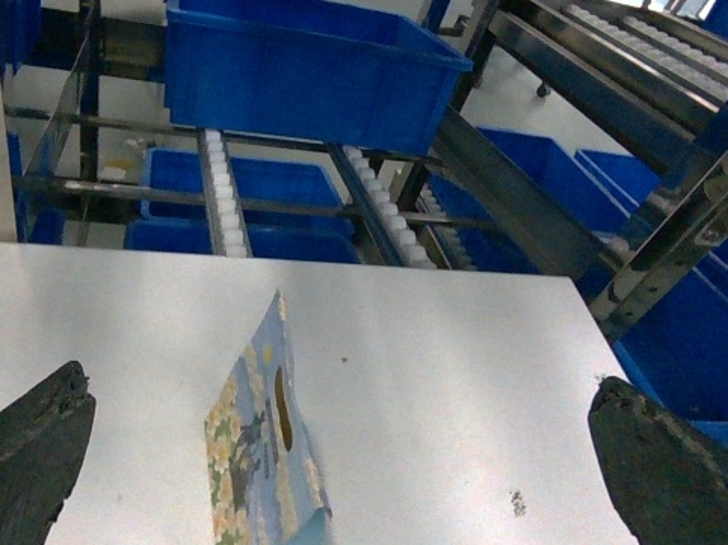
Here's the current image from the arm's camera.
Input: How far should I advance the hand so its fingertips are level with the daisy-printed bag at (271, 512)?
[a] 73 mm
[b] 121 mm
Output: [b] 121 mm
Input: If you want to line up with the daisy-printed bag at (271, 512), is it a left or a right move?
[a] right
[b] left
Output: [b] left
